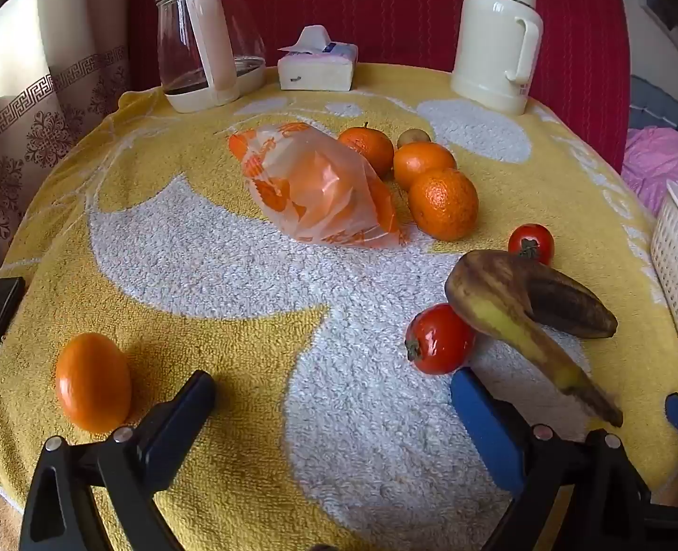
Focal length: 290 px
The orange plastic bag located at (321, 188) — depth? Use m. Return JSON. {"answer_m": 0.102}
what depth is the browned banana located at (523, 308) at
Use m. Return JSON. {"answer_m": 0.068}
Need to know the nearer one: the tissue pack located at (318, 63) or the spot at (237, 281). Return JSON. {"answer": "spot at (237, 281)"}
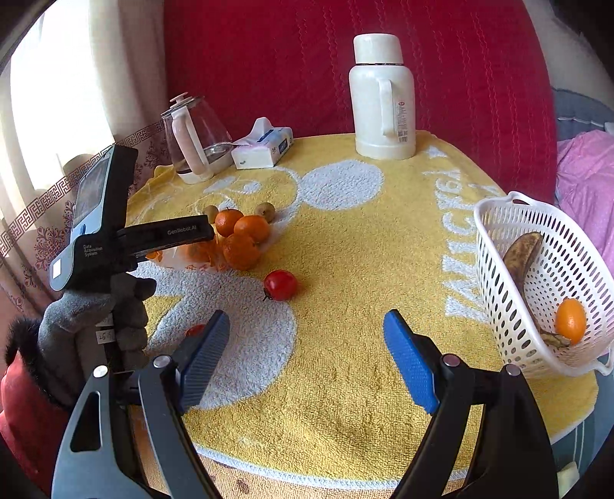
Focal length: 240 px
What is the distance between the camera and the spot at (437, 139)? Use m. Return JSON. {"answer_m": 0.434}
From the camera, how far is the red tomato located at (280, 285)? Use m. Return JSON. {"answer_m": 0.201}
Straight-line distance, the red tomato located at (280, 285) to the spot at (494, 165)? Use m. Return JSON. {"answer_m": 0.922}
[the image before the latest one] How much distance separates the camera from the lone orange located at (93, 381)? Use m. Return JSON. {"answer_m": 0.073}
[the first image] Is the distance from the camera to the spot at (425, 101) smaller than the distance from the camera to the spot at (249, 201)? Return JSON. {"answer": false}
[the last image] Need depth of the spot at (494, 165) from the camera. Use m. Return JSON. {"answer_m": 0.627}
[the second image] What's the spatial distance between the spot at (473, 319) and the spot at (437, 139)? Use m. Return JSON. {"answer_m": 0.451}
